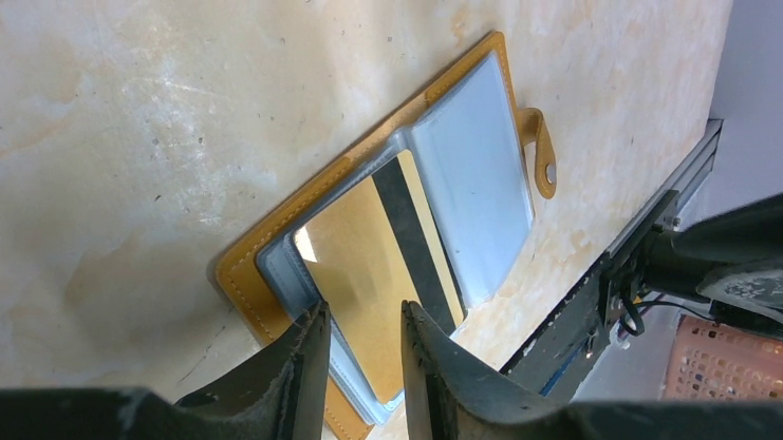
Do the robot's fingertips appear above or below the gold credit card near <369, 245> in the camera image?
Below
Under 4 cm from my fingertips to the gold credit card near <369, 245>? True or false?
True
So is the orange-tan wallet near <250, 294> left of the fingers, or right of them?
Left
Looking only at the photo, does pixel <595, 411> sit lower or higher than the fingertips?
Lower
